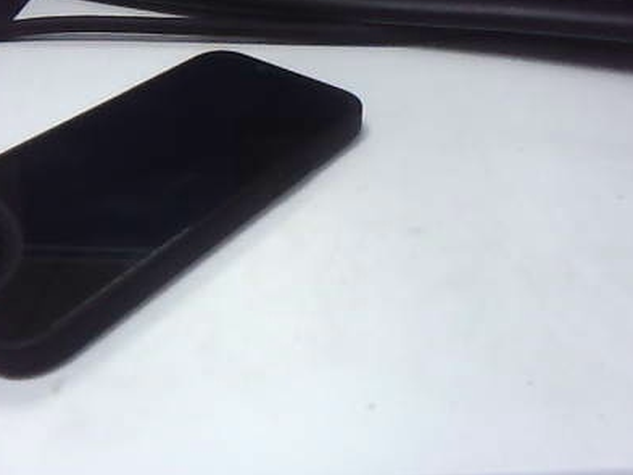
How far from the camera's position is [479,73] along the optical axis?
327 mm

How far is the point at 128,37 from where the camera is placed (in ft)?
1.168

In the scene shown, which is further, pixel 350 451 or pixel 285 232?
pixel 285 232

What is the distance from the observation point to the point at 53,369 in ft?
0.640

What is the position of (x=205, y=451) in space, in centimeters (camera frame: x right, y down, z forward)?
(-2.7, 5.2, 17.8)

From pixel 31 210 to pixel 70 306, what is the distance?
47mm

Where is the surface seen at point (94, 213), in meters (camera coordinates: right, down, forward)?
(-0.069, -0.008, 0.228)

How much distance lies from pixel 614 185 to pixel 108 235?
0.174 metres

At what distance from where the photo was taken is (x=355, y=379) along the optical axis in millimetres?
194

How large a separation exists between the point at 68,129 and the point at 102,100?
0.045 metres

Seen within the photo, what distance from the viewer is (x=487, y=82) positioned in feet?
1.050

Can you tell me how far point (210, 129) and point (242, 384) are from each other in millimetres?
108

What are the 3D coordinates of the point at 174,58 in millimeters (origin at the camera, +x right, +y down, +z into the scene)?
(-66, -83, 339)

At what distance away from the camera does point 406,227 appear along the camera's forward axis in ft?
0.795

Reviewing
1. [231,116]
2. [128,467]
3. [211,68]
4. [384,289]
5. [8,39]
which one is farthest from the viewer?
[8,39]

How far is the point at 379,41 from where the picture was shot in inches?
13.80

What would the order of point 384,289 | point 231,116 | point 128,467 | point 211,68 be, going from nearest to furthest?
point 128,467, point 384,289, point 231,116, point 211,68

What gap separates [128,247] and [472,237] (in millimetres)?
109

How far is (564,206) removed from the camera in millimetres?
251

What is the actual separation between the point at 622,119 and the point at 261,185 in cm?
15.4

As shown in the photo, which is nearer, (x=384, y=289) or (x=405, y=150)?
(x=384, y=289)

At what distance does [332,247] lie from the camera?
23.4 cm

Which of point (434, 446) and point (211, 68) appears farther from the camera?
point (211, 68)
